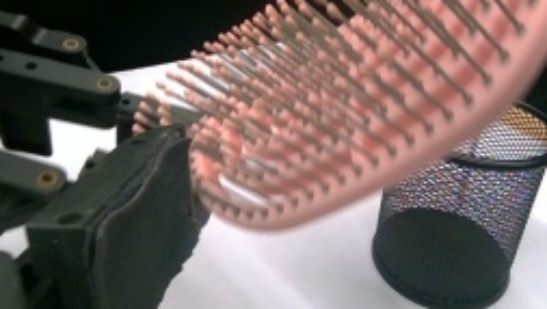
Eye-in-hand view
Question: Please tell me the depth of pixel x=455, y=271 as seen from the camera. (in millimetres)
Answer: 239 mm

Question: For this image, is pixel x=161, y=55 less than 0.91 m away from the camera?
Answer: no

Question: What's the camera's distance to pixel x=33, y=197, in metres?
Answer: 0.142 m

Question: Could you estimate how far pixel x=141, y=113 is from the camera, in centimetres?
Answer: 16.5 cm

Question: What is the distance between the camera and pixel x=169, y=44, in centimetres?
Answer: 128.3 cm

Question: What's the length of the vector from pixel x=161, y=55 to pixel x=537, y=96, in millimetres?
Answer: 1456 mm

